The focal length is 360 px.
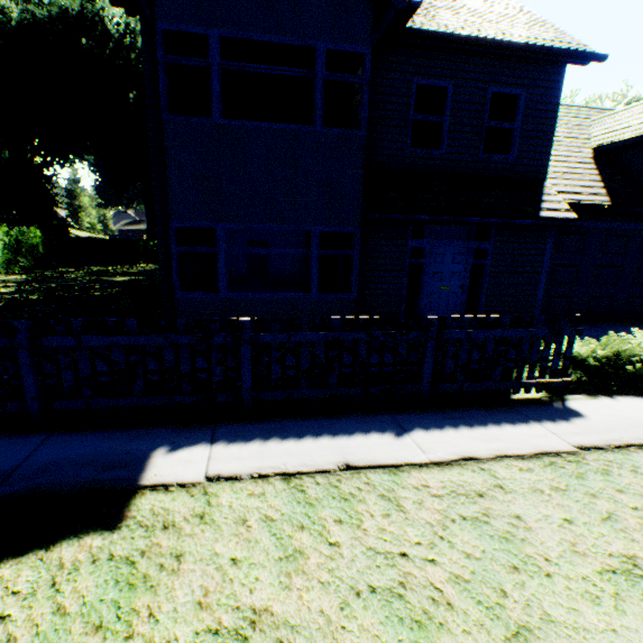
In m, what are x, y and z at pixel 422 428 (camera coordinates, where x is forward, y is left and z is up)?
(4.36, -1.22, -1.31)

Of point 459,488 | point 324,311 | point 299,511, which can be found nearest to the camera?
point 299,511

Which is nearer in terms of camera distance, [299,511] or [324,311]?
[299,511]

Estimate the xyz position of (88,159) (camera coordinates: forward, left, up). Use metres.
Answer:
(51.53, 33.58, 23.06)

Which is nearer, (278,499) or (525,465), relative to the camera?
(278,499)

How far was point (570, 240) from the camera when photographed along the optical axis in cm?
1078

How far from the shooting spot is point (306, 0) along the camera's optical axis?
281 inches

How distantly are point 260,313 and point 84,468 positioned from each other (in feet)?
17.2

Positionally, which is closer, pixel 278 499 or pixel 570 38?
pixel 278 499

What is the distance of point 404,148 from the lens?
30.3 feet

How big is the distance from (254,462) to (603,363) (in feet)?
19.0

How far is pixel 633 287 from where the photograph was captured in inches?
456

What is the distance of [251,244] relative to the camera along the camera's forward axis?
2345 cm

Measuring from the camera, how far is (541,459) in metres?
3.79

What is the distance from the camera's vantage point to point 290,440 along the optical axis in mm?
3962

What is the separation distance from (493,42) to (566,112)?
8.19 metres

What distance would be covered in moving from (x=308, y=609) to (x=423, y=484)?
1600 millimetres

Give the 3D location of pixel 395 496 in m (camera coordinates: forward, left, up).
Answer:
(3.13, -0.65, -1.55)

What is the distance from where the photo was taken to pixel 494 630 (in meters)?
2.05

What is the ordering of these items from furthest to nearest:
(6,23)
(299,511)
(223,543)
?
(6,23)
(299,511)
(223,543)

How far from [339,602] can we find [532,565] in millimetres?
1411

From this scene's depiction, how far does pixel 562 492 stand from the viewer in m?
3.29

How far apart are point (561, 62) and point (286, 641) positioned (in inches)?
503
